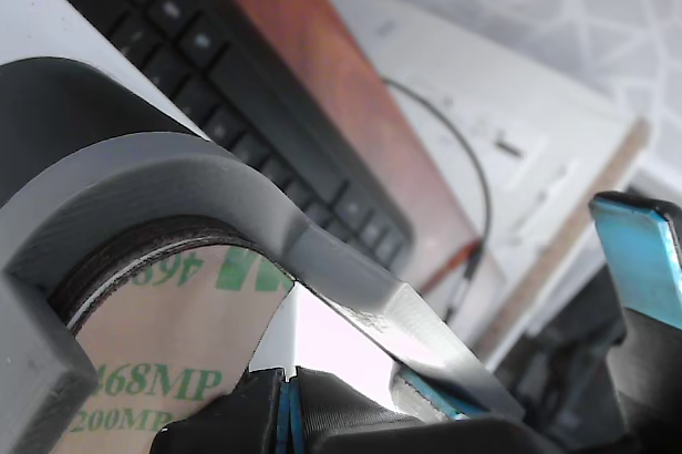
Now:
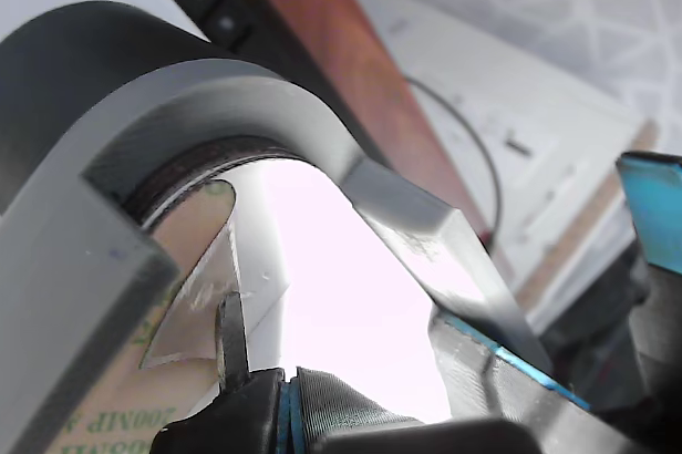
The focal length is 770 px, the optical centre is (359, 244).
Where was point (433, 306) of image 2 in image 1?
[394, 363]
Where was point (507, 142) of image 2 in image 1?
[497, 143]
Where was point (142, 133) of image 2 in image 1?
[63, 224]
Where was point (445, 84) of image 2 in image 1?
[434, 86]
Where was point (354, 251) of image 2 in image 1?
[302, 322]
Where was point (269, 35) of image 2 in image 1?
[248, 50]
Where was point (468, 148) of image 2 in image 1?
[459, 151]
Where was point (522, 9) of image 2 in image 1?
[511, 8]
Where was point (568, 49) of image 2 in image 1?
[558, 48]
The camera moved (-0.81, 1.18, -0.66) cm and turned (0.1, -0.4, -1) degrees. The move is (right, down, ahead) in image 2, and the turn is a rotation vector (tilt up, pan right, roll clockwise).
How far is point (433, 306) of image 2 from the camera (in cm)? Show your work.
In image 1: (394, 363)
Lens distortion: small
With the camera's turn undone = (394, 363) rotated by (-0.1, 0.4, 1) degrees = (397, 365)
Parallax in y = 365 - 306 = 59 px
Pixels from centre = 365 - 244 = 121 px
Depth = (focal length * move down - pixels from centre * move ahead) / parallax = (770 * 1.18 - 121 * (-0.66)) / 59 = (908.6 - (-79.86)) / 59 = 988.46 / 59 = 16.8 cm
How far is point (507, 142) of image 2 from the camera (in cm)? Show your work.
In image 1: (497, 143)
Lens distortion: small
With the camera's turn undone = (497, 143) rotated by (-0.1, 0.4, 1) degrees = (504, 147)
Parallax in y = 147 - 142 = 5 px, too small to triangulate
Depth by eye: about 175.5 cm
